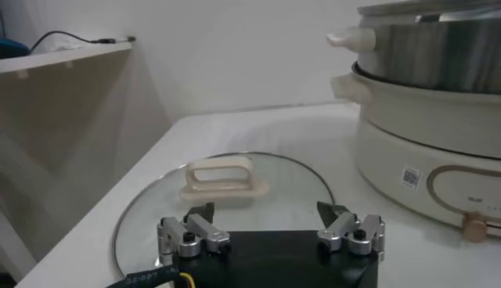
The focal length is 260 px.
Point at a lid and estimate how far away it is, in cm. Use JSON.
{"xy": [280, 209], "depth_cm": 32.7}
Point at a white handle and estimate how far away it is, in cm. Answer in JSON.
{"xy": [350, 90], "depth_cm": 31.0}
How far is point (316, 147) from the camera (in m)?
0.465
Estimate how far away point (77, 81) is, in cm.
70.0
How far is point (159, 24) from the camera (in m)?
0.624
